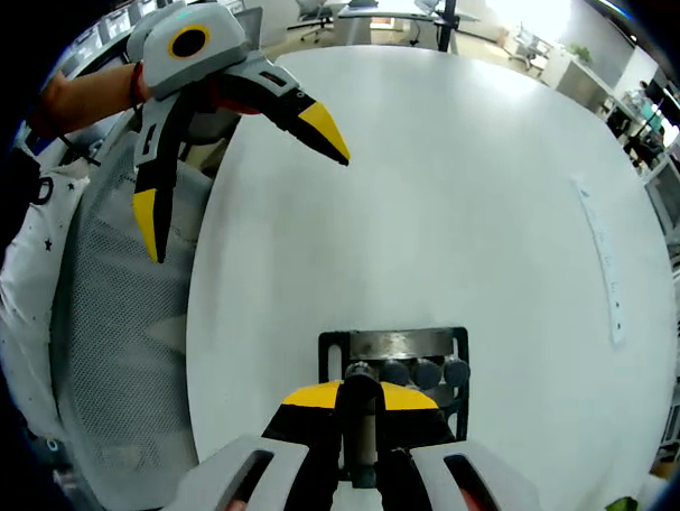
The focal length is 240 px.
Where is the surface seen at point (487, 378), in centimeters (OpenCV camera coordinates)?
(14.2, 11.7, 17.4)

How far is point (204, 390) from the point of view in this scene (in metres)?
0.19

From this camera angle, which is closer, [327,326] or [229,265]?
[327,326]

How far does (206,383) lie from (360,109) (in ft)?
1.36

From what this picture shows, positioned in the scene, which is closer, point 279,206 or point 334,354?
point 334,354

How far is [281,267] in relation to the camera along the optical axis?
234 mm

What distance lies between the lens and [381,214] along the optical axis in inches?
9.65

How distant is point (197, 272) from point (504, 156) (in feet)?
1.45

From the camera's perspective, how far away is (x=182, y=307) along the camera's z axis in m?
0.24

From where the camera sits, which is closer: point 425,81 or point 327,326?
point 327,326

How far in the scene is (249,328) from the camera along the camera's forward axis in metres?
0.21

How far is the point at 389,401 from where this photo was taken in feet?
0.26

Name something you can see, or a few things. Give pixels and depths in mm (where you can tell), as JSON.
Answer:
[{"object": "vise", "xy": [393, 345], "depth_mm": 158}, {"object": "grey rubber stopper", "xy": [360, 407]}]

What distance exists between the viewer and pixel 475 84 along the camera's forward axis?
0.35m

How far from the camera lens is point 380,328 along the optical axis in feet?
0.67

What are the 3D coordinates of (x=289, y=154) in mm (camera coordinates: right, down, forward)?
(-68, -135, 291)

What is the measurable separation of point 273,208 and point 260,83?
0.15 meters

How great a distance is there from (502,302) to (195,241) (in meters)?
0.37
